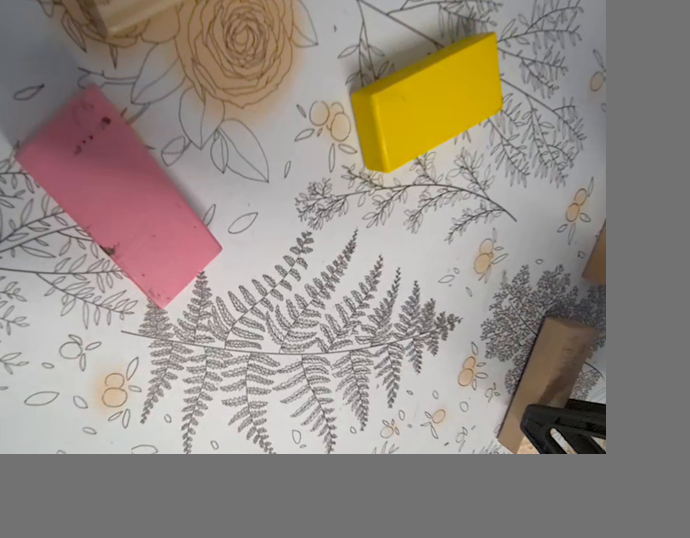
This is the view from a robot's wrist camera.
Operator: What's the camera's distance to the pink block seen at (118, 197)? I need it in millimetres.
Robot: 137
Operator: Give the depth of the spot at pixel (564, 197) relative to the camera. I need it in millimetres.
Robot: 261
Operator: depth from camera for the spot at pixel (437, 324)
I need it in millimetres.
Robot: 237
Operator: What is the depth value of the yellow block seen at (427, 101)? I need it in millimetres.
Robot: 188
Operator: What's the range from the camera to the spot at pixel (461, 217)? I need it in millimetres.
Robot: 229
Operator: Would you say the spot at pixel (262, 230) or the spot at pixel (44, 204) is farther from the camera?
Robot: spot at pixel (262, 230)
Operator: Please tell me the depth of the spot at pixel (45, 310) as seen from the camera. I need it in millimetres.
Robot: 146
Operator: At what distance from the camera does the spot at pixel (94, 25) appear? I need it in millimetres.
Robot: 138
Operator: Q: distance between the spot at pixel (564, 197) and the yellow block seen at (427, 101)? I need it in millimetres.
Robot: 116
